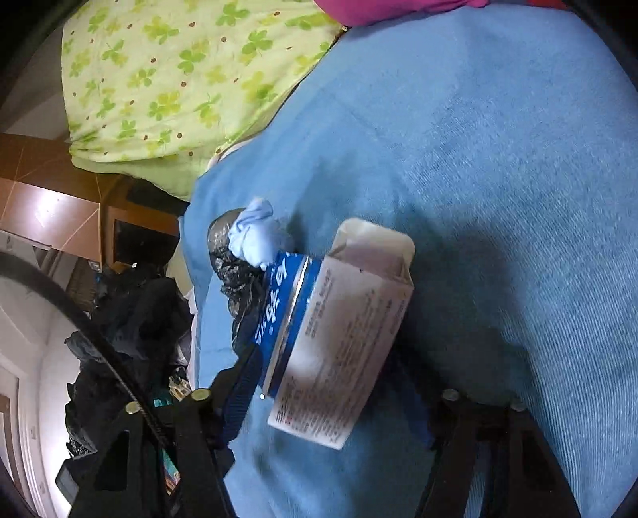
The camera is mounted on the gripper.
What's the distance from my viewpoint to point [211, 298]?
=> 45.0 centimeters, roughly.
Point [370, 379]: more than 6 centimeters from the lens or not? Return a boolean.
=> true
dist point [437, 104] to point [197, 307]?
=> Approximately 58.1 centimeters.
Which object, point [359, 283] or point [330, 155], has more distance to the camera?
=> Farther: point [330, 155]
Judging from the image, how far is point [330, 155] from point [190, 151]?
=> Around 80.4 centimeters, point to point.
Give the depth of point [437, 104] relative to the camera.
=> Point [437, 104] sits about 11.3 centimeters away.
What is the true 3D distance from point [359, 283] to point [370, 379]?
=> Approximately 4.3 centimeters.
